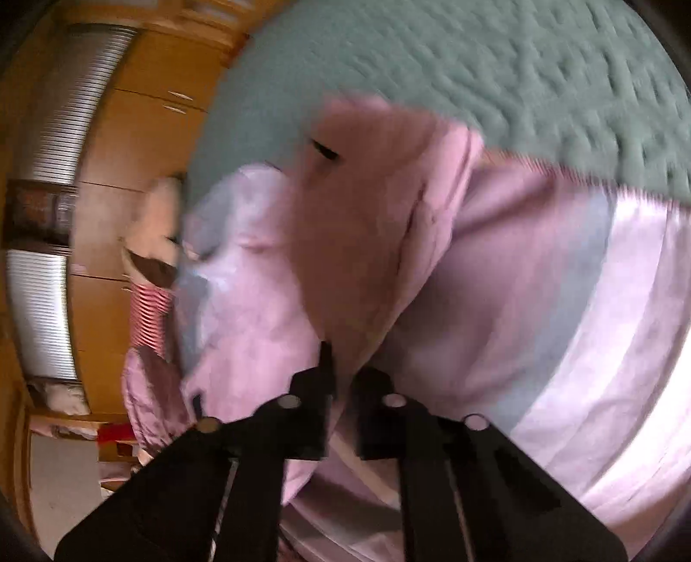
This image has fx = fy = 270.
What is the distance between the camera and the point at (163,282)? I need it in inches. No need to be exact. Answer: 25 inches
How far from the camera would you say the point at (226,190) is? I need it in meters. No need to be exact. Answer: 0.32 meters
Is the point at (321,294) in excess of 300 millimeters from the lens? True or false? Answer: false
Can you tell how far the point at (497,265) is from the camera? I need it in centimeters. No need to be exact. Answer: 10 centimeters
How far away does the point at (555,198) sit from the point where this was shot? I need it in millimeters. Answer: 82 millimeters
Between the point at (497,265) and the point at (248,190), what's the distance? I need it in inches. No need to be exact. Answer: 10 inches
